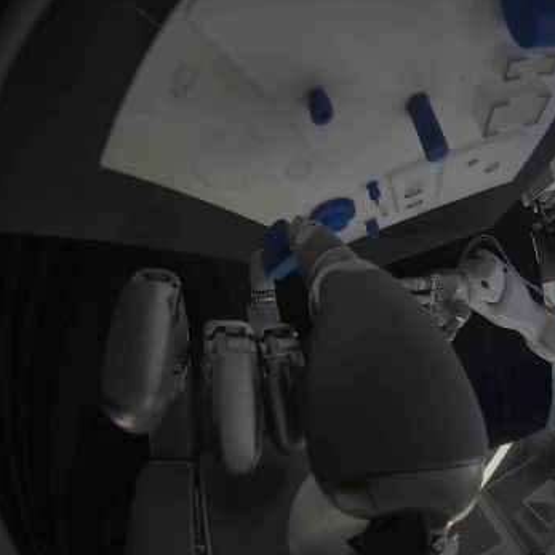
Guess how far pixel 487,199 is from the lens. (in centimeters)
I'd estimate 29.0 centimeters.
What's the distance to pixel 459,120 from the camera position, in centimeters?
It's roughly 13.4 centimeters from the lens.
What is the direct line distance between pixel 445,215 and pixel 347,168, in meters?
About 0.313 meters, straight-line.
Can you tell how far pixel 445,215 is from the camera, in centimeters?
35.2 centimeters or so.
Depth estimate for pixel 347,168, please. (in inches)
Roughly 7.9 inches from the viewpoint.
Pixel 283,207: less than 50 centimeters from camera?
yep
